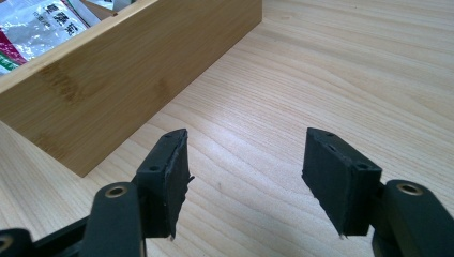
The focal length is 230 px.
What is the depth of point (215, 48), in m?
0.213
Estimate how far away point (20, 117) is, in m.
0.114
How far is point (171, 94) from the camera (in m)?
0.192
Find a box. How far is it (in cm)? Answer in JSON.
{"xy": [122, 70], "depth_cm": 14.8}
